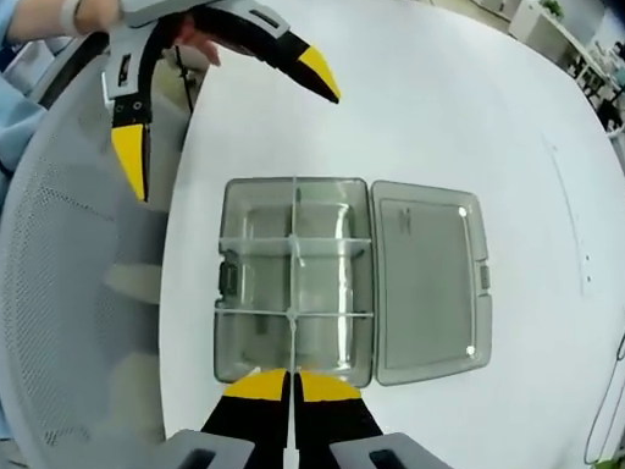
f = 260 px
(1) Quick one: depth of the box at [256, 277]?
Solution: 22.4 cm
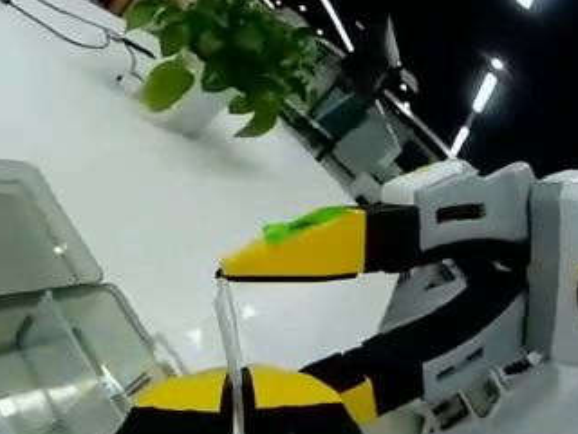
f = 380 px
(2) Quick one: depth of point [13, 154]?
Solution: 26.6 cm
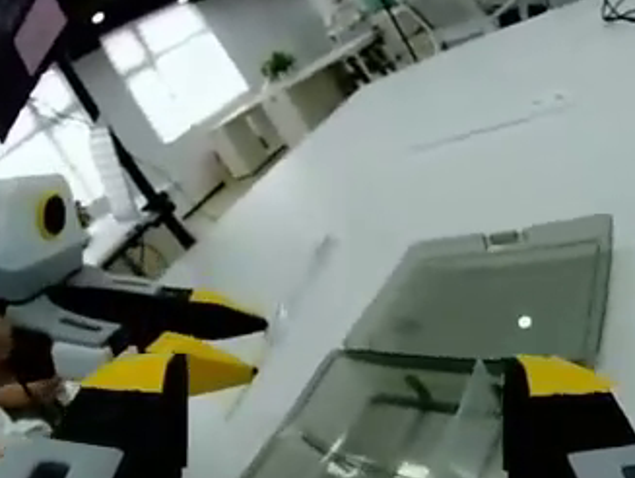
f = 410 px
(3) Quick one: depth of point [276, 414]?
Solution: 30.6 cm
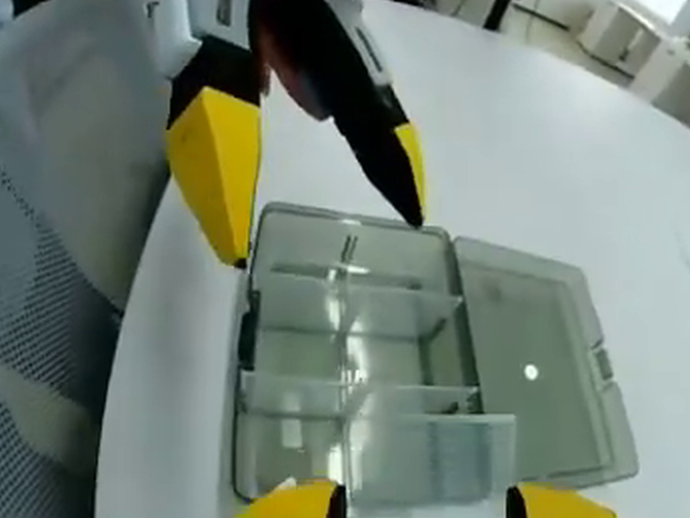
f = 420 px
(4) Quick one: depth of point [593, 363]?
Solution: 24.2 cm
